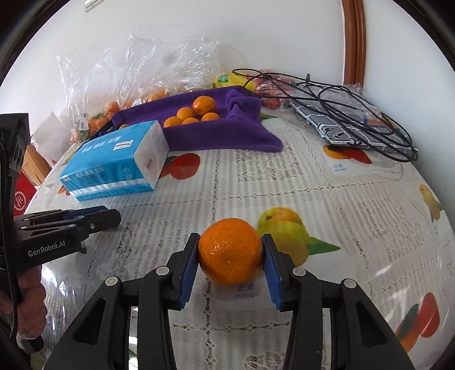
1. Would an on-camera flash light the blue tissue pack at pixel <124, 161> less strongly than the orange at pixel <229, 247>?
yes
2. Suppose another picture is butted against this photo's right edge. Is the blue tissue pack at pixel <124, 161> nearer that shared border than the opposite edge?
no
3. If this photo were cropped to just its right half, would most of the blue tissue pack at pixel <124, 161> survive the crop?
no
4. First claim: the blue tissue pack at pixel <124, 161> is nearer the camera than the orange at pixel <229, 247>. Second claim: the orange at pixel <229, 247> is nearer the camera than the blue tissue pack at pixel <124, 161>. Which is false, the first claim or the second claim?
the first claim
